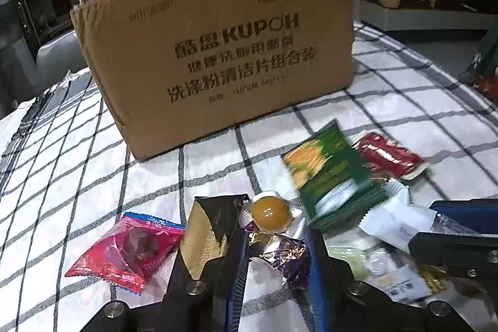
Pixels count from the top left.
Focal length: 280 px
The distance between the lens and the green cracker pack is 16 centimetres.
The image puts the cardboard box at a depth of 19 centimetres.
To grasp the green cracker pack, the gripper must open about 5 centimetres.
